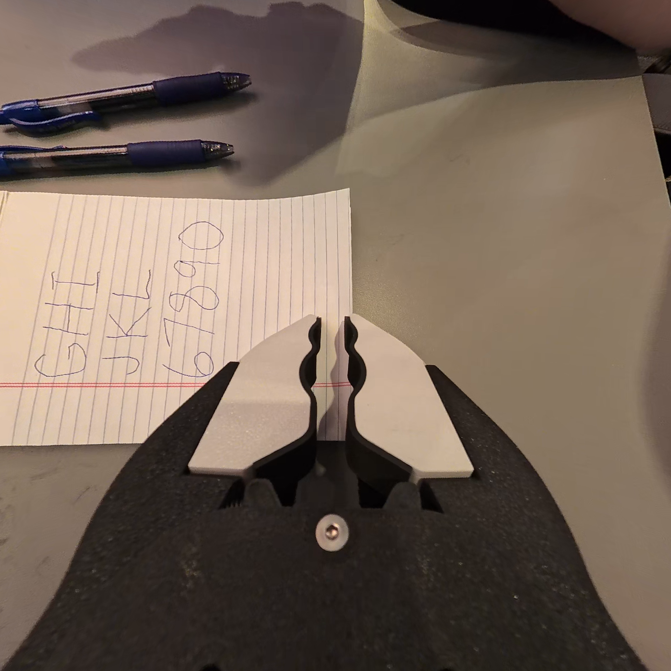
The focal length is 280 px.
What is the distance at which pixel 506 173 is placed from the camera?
0.585 feet

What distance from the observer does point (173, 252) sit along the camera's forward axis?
151mm

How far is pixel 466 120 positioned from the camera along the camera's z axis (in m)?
0.18

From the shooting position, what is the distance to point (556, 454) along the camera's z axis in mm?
148

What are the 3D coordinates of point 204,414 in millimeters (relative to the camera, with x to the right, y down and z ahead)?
(-35, 21, 76)

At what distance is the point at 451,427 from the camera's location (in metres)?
0.07

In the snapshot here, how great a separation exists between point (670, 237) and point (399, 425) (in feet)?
0.78

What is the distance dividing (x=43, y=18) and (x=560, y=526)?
13.54 inches

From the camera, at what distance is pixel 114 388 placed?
13.7cm

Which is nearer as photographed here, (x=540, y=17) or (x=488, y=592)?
(x=488, y=592)

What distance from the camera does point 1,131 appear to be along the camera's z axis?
0.519ft

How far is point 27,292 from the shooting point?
5.57 inches

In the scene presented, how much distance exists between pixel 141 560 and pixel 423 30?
0.30 metres

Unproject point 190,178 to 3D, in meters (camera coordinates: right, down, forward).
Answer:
(-0.083, -0.090, 0.161)

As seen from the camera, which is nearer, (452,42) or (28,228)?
(28,228)

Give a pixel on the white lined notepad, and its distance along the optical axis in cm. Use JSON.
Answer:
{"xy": [254, 254], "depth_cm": 15.4}

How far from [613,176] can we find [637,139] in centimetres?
3.8

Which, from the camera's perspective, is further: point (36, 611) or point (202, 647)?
point (36, 611)
